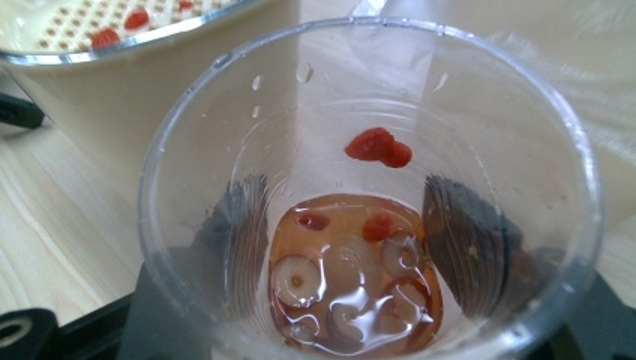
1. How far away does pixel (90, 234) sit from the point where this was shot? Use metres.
0.210 metres
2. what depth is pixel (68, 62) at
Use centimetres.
11.2 centimetres
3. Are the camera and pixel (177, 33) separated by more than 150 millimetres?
no
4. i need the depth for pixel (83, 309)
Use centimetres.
18.1 centimetres
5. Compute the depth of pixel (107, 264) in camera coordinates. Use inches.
7.8 inches
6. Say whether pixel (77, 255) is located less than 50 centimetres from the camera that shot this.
yes
